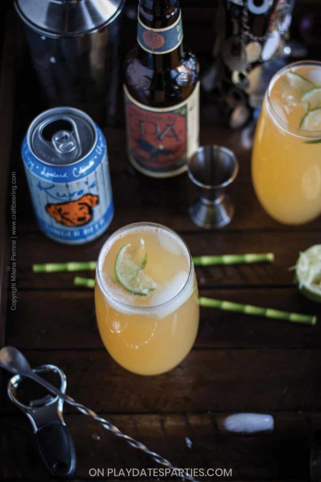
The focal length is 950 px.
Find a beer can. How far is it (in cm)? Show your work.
Position in the image: (67, 175)
Opposite edges: (56, 108), (80, 243)
Size in pixels = √((80 − 56)² + (243 − 108)²) = 137 px
Physical size ≈ 10.9 cm
Distance from the camera = focal length × physical size ÷ size in pixels = 950 × 10.9 ÷ 137 = 75.6 cm
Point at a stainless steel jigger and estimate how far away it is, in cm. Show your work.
Position in the image: (212, 185)
Opposite edges: (210, 228), (214, 145)
Size in pixels = √((214 − 210)² + (228 − 145)²) = 83 px
Physical size ≈ 7.1 cm
Distance from the camera = focal length × physical size ÷ size in pixels = 950 × 7.1 ÷ 83 = 81.3 cm
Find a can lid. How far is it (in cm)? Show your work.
Position in the image: (61, 136)
Opposite edges: (27, 141), (95, 131)
Size in pixels = √((95 − 27)² + (141 − 131)²) = 69 px
Physical size ≈ 5.4 cm
Distance from the camera = focal length × physical size ÷ size in pixels = 950 × 5.4 ÷ 69 = 74.3 cm
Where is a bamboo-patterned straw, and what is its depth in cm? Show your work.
Position in the image: (233, 307)
Opposite edges: (74, 280), (316, 321)
Size in pixels = √((316 − 74)² + (321 − 280)²) = 245 px
Physical size ≈ 20.0 cm
Distance from the camera = focal length × physical size ÷ size in pixels = 950 × 20.0 ÷ 245 = 77.6 cm
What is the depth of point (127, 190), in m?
0.838
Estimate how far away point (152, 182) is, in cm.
84.3
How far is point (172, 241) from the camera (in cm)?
69.1
